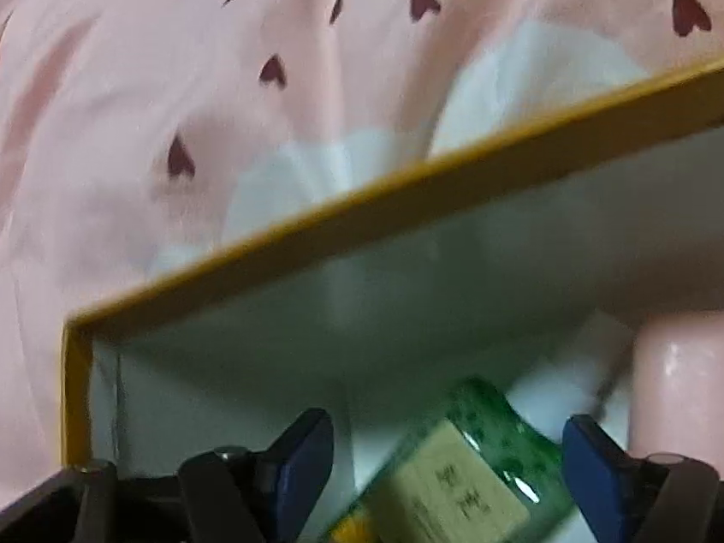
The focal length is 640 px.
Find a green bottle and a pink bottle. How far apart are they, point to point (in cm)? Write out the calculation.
Green bottle: pixel (467, 495), depth ≈ 16.6 cm
Pink bottle: pixel (715, 378), depth ≈ 13.4 cm
Gap in the image plane ≈ 6.6 cm
Depth gap = 16.6 - 13.4 = 3.2 cm
Distance = √(gap in the image plane² + depth gap²) = √(6.6² + 3.2²) = 7.3 cm
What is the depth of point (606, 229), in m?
0.120
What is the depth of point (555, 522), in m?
0.168
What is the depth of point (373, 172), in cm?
19.4
